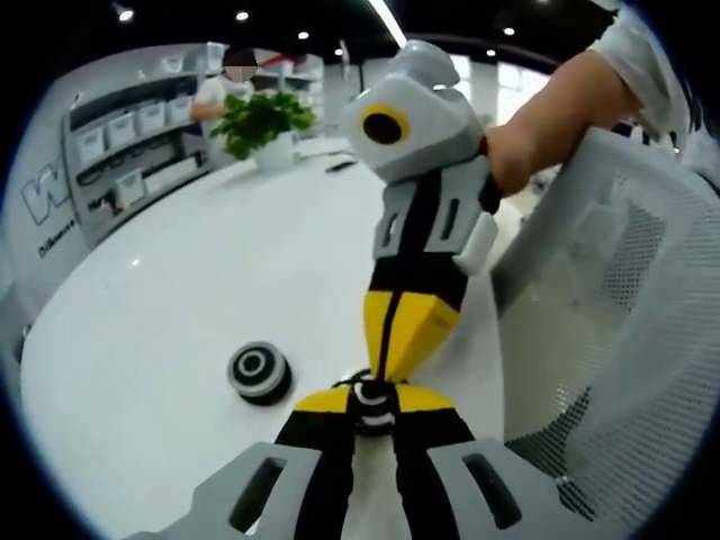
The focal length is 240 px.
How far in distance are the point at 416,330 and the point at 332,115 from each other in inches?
191.17

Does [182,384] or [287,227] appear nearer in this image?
[182,384]

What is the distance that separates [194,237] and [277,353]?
34.5 cm

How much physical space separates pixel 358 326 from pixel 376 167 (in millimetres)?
119

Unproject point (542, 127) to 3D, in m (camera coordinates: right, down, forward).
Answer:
(0.153, -0.130, 0.135)

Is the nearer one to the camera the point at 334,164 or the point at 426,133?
the point at 426,133

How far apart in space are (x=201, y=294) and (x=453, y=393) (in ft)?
0.865

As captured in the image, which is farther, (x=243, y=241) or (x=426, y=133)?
(x=243, y=241)

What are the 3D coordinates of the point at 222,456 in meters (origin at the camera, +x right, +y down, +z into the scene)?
(-0.091, 0.113, 0.097)

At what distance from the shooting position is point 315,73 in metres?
3.051

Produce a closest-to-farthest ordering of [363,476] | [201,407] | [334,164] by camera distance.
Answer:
[363,476]
[201,407]
[334,164]

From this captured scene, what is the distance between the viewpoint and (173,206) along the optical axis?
1.922 ft

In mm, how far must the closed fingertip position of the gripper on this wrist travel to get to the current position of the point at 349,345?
57

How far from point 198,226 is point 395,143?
1.464 ft

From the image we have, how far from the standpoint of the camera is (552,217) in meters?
0.180

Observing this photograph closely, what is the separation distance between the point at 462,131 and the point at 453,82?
3.4 centimetres

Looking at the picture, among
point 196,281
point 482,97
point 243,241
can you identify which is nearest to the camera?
point 196,281

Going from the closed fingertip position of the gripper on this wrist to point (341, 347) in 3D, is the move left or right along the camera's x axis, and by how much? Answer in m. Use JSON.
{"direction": "left", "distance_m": 0.022}

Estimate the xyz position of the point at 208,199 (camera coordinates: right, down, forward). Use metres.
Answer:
(-0.452, -0.220, 0.548)

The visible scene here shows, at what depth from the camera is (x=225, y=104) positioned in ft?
1.722

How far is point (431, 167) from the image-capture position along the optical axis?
0.437 feet

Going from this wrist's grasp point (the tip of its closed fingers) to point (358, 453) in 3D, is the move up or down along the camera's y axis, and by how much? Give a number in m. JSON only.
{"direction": "down", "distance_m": 0.041}

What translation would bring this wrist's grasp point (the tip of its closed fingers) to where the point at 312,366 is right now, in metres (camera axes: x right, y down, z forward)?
(-0.042, 0.004, 0.041)

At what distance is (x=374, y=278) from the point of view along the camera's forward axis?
14.5 centimetres

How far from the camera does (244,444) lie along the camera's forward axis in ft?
0.350

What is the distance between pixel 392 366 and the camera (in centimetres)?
10.9

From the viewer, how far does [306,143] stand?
1.322 metres
